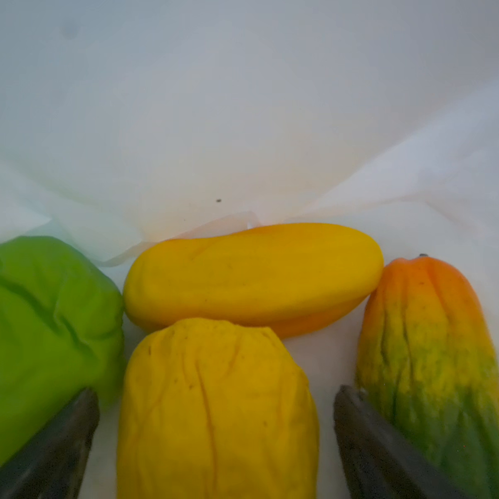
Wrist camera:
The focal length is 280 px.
The straight-line distance between the gripper tips and the green fruit @ <18, 337> is 2.8 inches.
The wrinkled yellow fruit @ <216, 415> sits 0.7 inches from the gripper's fingertips.
